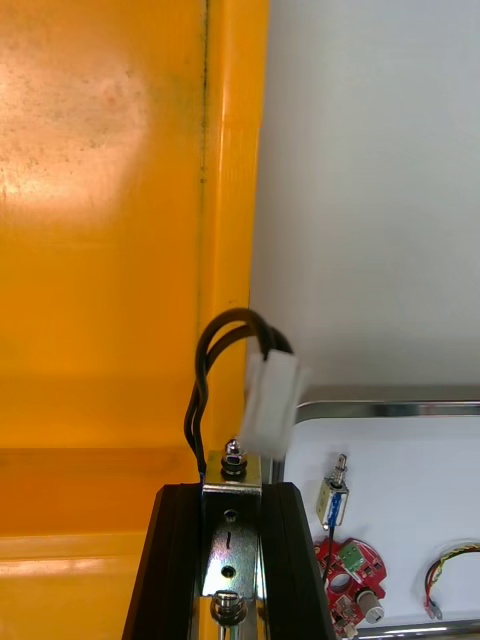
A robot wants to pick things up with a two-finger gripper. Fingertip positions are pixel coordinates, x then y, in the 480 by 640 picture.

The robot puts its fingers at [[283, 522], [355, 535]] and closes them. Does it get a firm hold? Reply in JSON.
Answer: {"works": false, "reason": "blocked"}

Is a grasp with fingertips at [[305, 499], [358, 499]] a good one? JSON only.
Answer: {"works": true}

